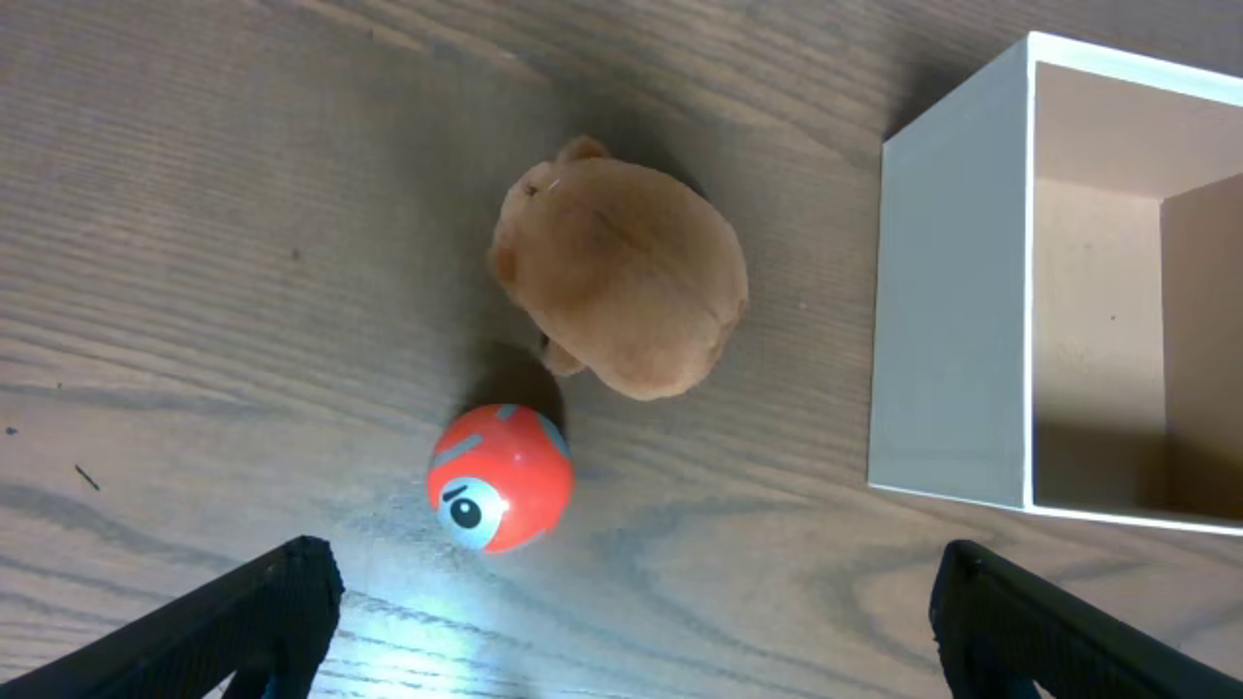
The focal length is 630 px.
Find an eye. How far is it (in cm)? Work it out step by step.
Pixel: (472, 503)
Endpoints: (446, 485), (494, 533)
Size in the image = sqrt((494 - 446)^2 + (533 - 485)^2) = 68 px
True size: about 2.5 cm
Depth = focal length * true size / size in the image = 630 * 2.5 / 68 = 23.2 cm
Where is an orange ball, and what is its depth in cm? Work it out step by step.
Pixel: (502, 474)
Endpoints: (433, 510), (563, 445)
Size in the image = sqrt((563 - 433)^2 + (510 - 445)^2) = 145 px
True size: about 5.5 cm
Depth = focal length * true size / size in the image = 630 * 5.5 / 145 = 23.9 cm
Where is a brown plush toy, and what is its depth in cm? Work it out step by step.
Pixel: (614, 255)
Endpoints: (499, 221), (731, 331)
Size in the image = sqrt((731 - 499)^2 + (331 - 221)^2) = 257 px
True size: about 10.2 cm
Depth = focal length * true size / size in the image = 630 * 10.2 / 257 = 25.0 cm
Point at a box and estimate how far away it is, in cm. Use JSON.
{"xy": [1059, 369], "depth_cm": 34.5}
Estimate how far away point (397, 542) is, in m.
0.277
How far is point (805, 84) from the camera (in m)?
0.341
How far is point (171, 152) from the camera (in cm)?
28.0
